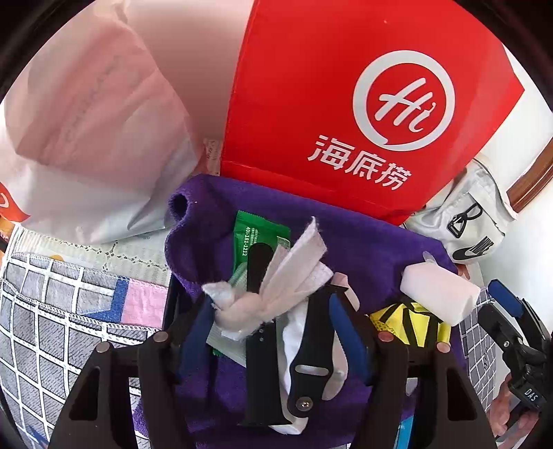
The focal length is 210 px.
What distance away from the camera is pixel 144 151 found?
10.6 cm

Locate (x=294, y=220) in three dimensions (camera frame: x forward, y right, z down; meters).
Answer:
(0.199, 0.020, -0.019)

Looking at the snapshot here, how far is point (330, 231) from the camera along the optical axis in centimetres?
21.0

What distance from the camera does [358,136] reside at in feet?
0.43

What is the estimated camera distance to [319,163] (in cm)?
15.9

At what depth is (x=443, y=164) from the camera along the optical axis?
0.14m

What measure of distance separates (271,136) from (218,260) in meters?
0.10

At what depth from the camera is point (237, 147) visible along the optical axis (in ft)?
0.50

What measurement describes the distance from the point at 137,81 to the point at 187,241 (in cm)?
10.7

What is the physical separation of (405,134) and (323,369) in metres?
0.17

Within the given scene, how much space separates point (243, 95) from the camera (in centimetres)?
11.2

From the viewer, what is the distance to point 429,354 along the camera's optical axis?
63mm

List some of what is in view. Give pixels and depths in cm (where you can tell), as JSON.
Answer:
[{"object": "white sponge block", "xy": [439, 294], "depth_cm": 14.3}, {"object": "green packet", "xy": [249, 238], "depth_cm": 18.2}, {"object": "checked cloth", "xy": [52, 311]}, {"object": "black strap", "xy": [263, 349], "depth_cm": 12.5}, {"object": "purple towel", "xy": [363, 248], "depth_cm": 22.1}, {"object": "bunched white cloth strip", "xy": [277, 287], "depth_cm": 13.2}]

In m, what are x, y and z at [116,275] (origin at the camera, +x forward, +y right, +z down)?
(0.139, -0.129, 0.029)

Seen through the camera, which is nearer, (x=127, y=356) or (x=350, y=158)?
(x=127, y=356)

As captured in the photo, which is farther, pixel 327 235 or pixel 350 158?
pixel 327 235

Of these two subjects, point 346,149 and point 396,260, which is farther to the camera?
point 396,260

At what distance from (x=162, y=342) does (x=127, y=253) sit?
0.12 meters
